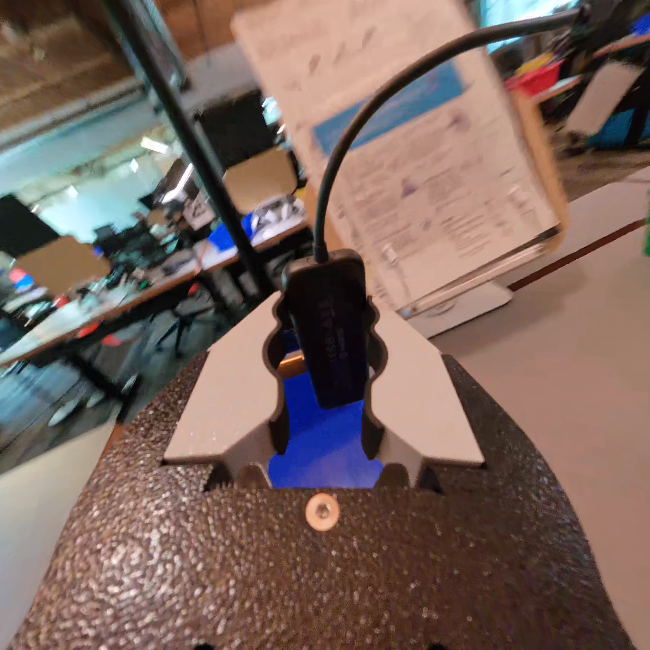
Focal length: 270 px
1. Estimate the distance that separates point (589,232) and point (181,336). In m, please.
Around 2.862 m, point to point.
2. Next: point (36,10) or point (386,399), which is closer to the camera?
The nearer one is point (386,399).
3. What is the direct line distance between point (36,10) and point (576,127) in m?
roughly 6.052 m
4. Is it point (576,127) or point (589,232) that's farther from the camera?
The more distant is point (576,127).
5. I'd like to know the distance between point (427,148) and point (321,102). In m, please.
About 0.154 m, straight-line.
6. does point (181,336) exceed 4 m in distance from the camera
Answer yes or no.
No.
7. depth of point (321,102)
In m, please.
About 0.360 m from the camera.
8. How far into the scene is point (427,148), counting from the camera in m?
I'd estimate 0.369 m.
